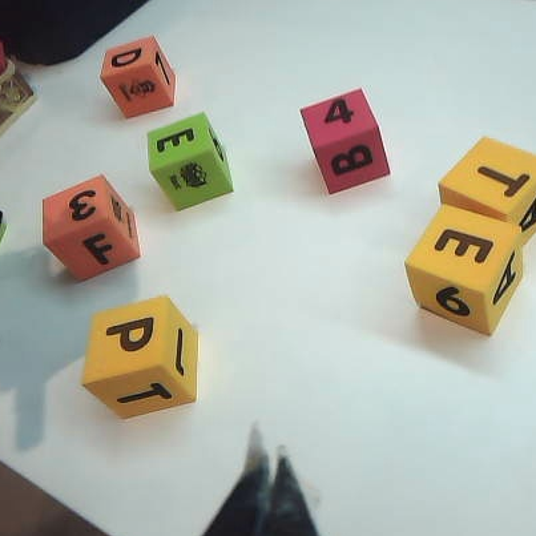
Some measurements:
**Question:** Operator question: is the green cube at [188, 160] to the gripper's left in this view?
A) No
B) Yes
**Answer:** B) Yes

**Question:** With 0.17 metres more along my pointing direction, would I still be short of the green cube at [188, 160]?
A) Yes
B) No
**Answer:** A) Yes

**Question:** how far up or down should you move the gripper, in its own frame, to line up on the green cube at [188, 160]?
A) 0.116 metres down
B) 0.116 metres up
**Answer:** A) 0.116 metres down

